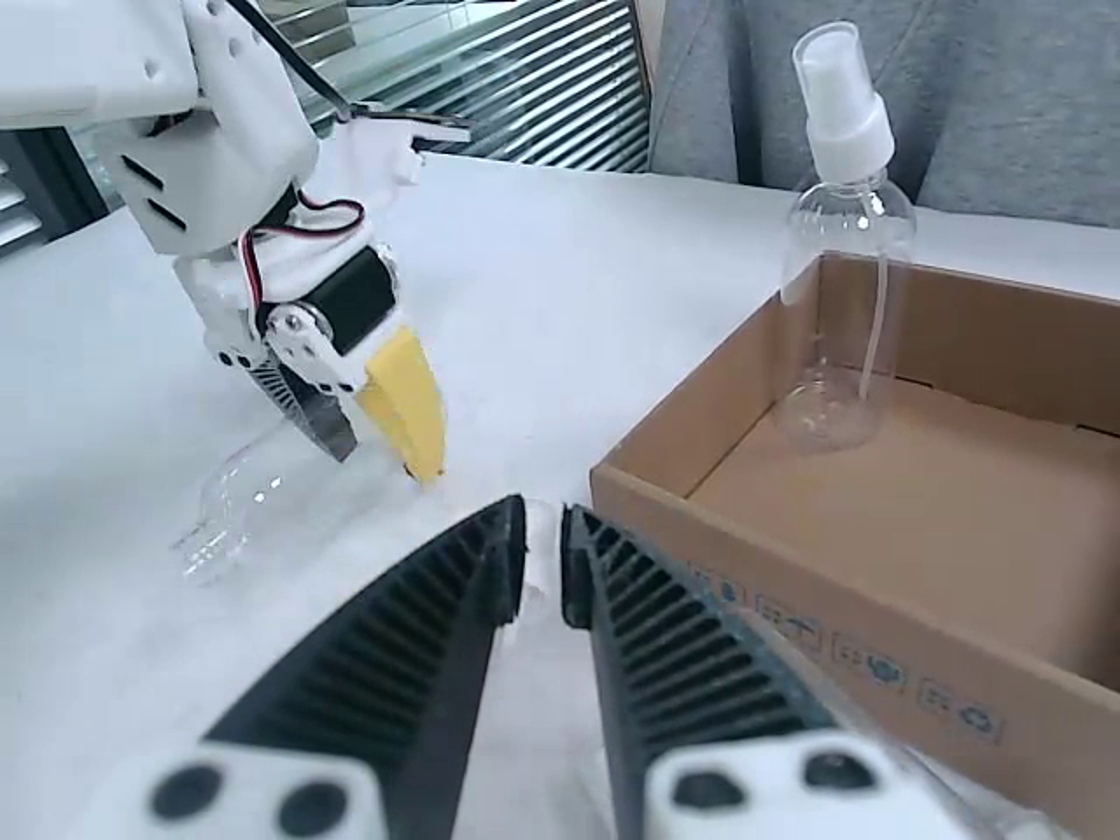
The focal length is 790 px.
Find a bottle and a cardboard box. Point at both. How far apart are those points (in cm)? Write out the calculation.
Bottle: at (842, 305), depth ≈ 28.4 cm
Cardboard box: at (938, 559), depth ≈ 26.2 cm
Gap in the image plane ≈ 9.1 cm
Depth gap = 28.4 - 26.2 = 2.2 cm
Total distance = √(gap in the image plane² + depth gap²) = √(9.1² + 2.2²) = 9.4 cm
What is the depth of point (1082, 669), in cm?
22.5
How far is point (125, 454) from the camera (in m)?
0.355
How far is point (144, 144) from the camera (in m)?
0.222
